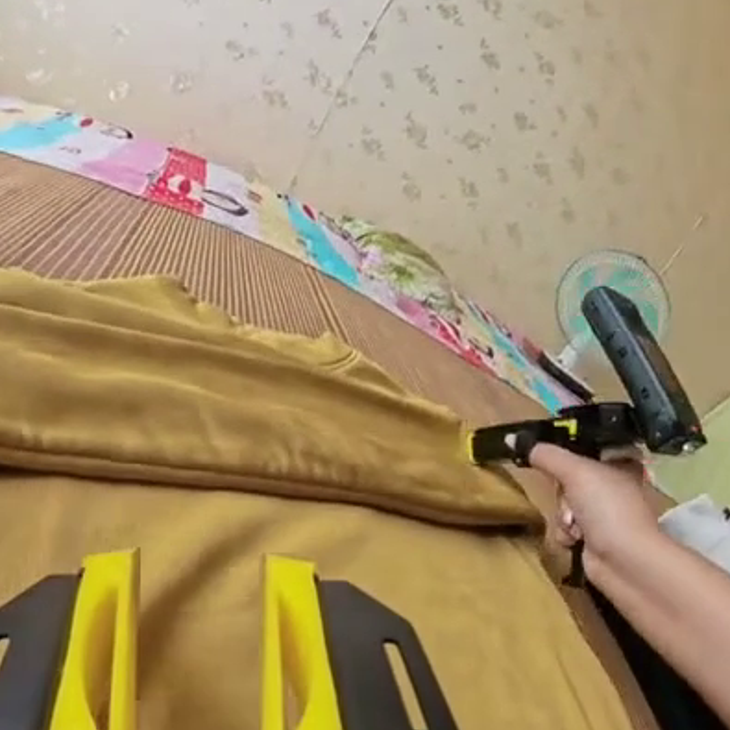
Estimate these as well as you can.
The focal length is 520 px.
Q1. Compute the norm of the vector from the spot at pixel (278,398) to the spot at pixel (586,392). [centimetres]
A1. 157.3

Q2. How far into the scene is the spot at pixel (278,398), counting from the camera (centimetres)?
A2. 35.7

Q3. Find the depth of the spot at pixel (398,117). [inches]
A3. 62.1

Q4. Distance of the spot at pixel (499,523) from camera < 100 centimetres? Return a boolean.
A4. True

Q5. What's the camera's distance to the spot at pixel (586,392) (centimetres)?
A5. 172.0

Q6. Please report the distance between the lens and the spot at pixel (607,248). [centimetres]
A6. 186.9

